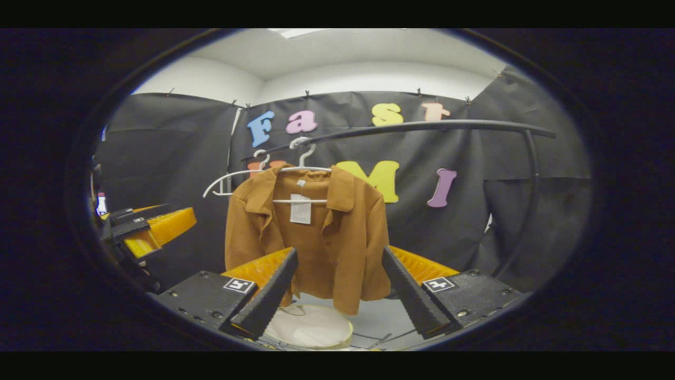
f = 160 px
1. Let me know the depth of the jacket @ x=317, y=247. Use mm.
Somewhere near 478 millimetres.
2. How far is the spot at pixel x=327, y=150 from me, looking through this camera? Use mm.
Depth: 948 millimetres.
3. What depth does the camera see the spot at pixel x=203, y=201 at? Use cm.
Somewhere near 77.4 centimetres.
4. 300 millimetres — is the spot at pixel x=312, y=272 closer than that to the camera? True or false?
False
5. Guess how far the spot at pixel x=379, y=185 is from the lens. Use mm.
It's roughly 924 millimetres from the lens.
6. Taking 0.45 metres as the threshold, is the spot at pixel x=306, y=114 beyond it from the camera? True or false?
True
